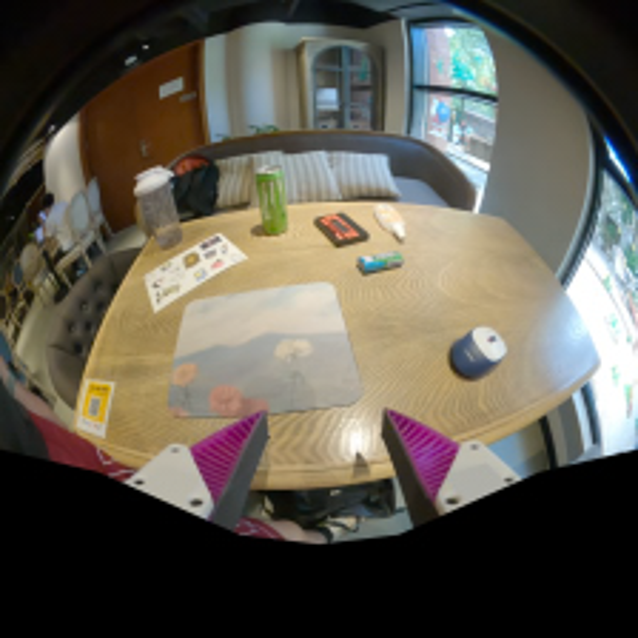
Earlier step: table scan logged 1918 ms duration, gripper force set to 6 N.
**Question:** How far away from the viewer does pixel (135, 320) sit? Tell me briefly.
**Answer:** It's about 15.0 inches away.

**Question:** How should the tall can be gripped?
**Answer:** Gently around its sides, kept upright.

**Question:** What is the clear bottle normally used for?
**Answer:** It is normally used for holding a drink.

**Question:** quick q: the grey mouse mat @ (266, 348) farther from cam than the sofa @ (343, 143)? True or false?
**Answer:** False

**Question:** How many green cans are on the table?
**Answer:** There is one green can on the table.

**Question:** how far between pixel (135, 320) and the grey mouse mat @ (266, 348)
Tell me briefly.
**Answer:** I get 11.2 inches.

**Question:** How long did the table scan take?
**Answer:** The table scan took 1918 ms.

